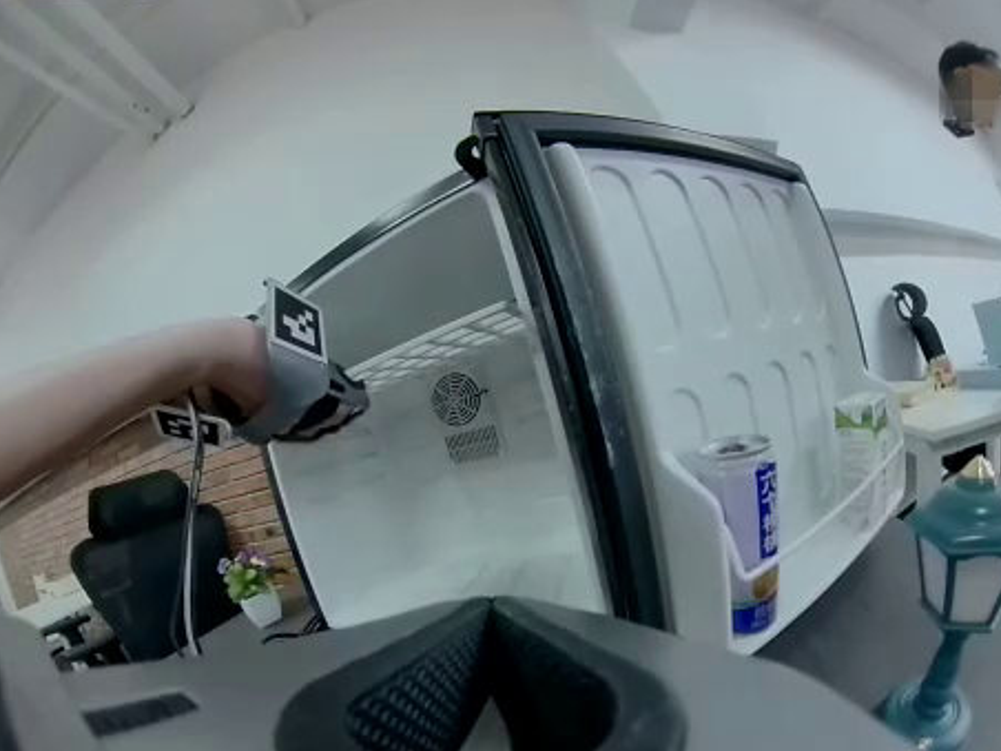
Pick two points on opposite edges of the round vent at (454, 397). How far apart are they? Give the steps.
Actual size ≈ 8.3 cm
Edges: (438, 381), (476, 418)
Size in the image = √((476 - 438)² + (418 - 381)²) = 53 px
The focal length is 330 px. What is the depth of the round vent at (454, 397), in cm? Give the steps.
Depth = focal length · actual size / size in the image = 330 · 8.3 / 53 = 51.7 cm
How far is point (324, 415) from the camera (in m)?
0.249
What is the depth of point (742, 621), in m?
0.171
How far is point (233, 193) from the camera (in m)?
0.849
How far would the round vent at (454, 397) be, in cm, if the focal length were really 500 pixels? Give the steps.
Depth = focal length · actual size / size in the image = 500 · 8.3 / 53 = 78.3 cm
